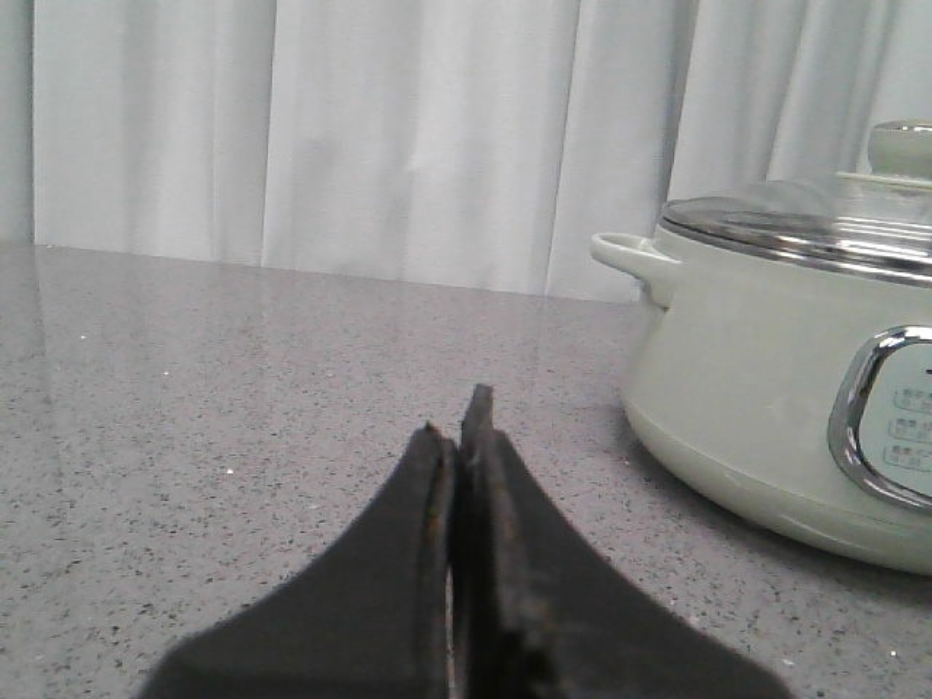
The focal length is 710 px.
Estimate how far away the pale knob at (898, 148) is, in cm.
34.9
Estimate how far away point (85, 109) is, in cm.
74.0
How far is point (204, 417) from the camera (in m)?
0.41
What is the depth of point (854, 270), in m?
0.28
